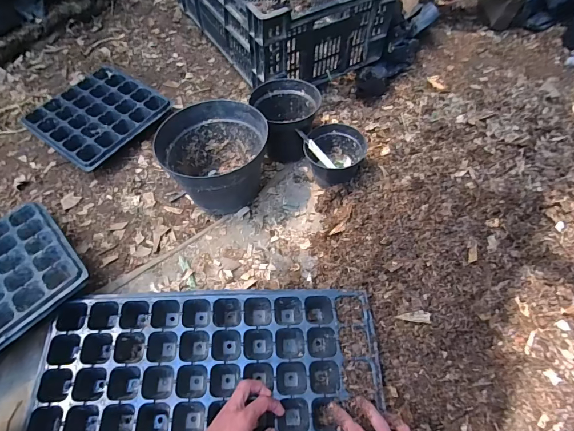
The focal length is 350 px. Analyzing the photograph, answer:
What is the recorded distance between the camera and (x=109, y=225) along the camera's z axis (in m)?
0.74

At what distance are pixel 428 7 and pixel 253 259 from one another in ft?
3.17

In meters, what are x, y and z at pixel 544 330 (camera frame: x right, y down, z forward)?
(0.391, 0.175, 0.543)

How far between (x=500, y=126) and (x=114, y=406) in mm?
854

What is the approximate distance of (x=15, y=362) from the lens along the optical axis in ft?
1.91

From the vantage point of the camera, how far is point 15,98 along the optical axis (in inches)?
36.83

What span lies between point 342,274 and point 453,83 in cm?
75.6

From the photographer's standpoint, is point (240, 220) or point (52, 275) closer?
point (52, 275)

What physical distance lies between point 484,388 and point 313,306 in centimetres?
28.4

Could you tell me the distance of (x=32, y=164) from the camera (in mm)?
833

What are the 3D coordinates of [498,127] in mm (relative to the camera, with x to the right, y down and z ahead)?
(426, -176, 717)

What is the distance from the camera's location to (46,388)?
525 mm

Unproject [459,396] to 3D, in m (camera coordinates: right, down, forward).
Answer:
(0.262, 0.276, 0.539)

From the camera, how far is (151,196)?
2.577ft

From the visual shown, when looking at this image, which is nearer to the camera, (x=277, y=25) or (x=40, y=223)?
(x=40, y=223)

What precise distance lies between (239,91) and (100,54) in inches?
18.35

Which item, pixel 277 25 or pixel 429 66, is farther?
pixel 429 66

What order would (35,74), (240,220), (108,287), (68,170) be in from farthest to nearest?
(35,74) → (68,170) → (240,220) → (108,287)

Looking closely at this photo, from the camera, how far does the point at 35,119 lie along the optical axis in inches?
33.35

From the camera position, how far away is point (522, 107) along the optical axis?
36.09 inches

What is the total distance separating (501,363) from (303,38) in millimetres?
777

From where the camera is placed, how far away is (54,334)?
0.56 m

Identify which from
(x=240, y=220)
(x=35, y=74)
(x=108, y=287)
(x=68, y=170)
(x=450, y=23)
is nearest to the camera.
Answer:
(x=108, y=287)
